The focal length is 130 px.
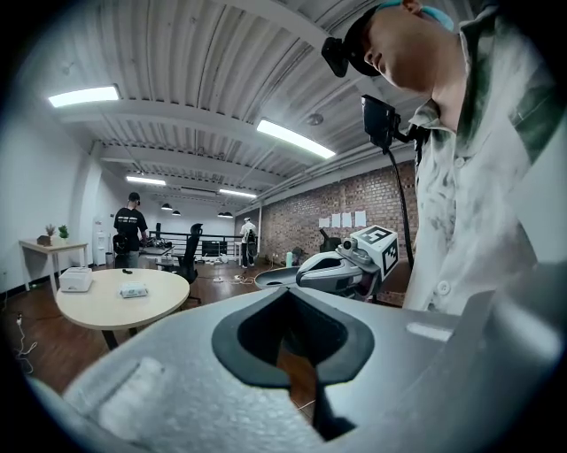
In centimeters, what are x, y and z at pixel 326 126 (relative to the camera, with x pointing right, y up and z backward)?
(72.0, 167.5, -193.2)

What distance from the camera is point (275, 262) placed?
4799mm

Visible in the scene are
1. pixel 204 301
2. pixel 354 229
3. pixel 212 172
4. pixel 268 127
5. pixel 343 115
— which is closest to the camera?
pixel 268 127

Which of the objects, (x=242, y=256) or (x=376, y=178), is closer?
(x=376, y=178)

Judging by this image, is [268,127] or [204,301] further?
[204,301]

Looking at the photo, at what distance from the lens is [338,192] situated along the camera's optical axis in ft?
8.990

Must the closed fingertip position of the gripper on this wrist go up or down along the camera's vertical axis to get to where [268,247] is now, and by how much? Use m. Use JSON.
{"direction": "down", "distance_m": 0.851}

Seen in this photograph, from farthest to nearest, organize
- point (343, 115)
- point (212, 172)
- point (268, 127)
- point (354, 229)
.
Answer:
point (212, 172), point (354, 229), point (343, 115), point (268, 127)

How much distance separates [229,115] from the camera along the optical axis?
1712mm

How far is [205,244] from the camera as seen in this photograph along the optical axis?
5.063 metres

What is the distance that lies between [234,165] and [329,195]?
258.7 centimetres

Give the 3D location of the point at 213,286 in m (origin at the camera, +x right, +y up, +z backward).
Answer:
(-1.531, -1.328, -2.530)

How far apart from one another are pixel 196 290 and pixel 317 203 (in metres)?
3.344

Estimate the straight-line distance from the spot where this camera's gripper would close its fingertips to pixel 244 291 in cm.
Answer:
278.1

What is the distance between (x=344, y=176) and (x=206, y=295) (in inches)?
142.41

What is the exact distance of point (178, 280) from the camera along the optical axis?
3.073 ft

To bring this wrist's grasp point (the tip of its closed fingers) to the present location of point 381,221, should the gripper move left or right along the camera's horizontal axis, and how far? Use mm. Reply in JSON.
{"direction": "right", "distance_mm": 1632}

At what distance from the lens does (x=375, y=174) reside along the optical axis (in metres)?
2.072

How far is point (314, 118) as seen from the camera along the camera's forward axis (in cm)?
122.9

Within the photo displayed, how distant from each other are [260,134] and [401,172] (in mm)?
2446

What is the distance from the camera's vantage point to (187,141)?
7.243ft

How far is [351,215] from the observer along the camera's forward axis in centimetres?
246.9

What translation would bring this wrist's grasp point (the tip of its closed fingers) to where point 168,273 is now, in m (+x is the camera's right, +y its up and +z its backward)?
(-1.133, -0.428, -0.911)

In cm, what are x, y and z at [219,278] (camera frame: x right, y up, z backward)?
(-163.6, -135.4, -304.3)

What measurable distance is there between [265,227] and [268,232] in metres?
0.379

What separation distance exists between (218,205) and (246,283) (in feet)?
13.999
